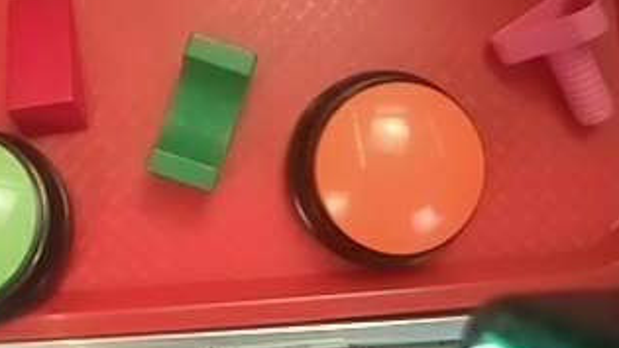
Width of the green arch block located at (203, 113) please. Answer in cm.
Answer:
3.0cm
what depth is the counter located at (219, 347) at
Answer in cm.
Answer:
29.6cm
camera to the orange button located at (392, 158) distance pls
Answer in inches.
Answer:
10.5in
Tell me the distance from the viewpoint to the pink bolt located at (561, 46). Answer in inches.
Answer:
11.0in
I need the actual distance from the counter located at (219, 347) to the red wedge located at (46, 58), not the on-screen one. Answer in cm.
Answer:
15.2cm
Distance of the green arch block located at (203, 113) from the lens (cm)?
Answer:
28.8cm
